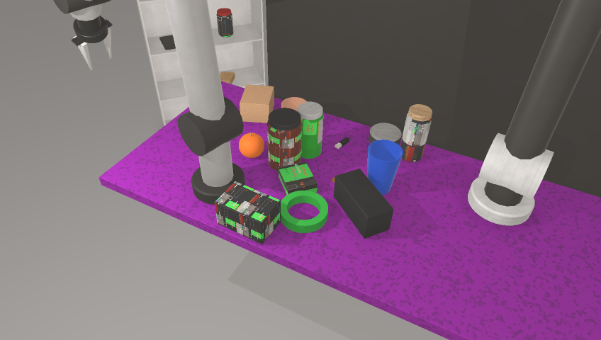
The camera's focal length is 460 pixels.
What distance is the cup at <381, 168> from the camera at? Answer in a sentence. It's 1036 mm away.
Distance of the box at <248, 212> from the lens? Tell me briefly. Roughly 958 mm.
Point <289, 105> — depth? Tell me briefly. 1284 mm or so.
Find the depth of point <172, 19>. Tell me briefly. Maybe 823 mm.
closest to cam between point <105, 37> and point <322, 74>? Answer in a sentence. Pretty sure it's point <105, 37>.
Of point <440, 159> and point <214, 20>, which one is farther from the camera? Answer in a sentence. That's point <214, 20>.
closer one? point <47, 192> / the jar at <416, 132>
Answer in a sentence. I'd say the jar at <416, 132>.
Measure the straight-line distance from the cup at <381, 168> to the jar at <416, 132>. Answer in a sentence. They're about 163 mm apart.
